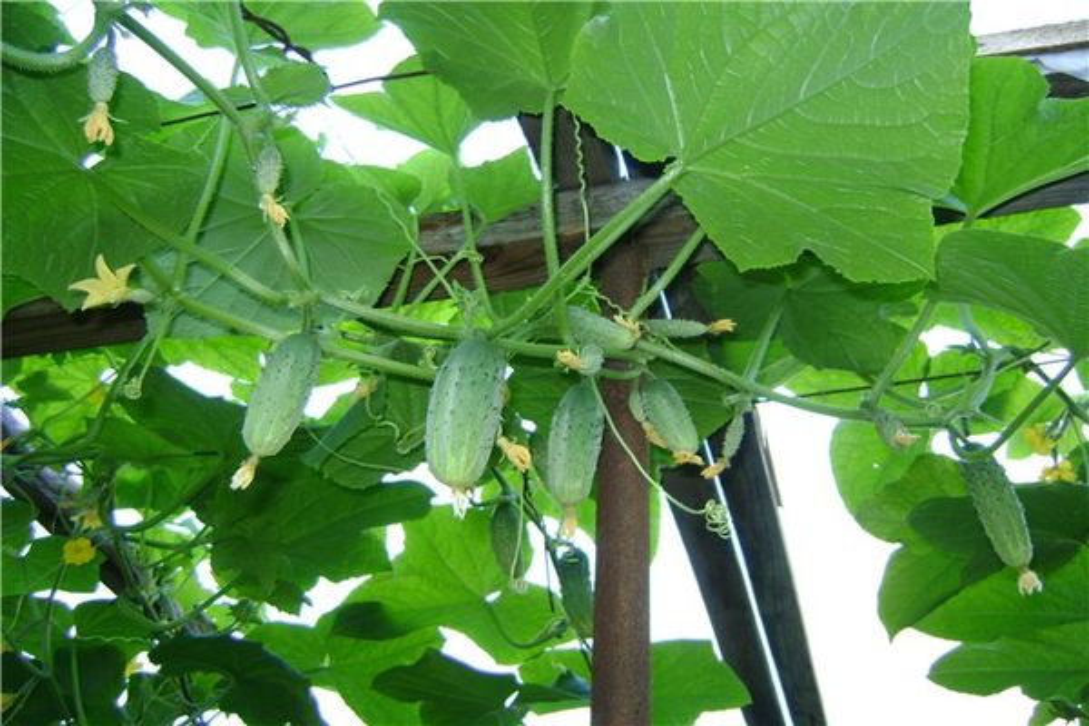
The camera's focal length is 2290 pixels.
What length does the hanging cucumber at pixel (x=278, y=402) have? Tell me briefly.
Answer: Estimated 0.3 feet.
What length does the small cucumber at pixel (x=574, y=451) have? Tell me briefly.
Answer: Estimated 0.3 feet.
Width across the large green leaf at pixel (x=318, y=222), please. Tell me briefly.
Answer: Just about 0.5 feet.
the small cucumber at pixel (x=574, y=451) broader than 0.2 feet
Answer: No.
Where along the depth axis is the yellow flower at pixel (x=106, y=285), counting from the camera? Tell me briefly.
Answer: Looks like 4.3 feet.
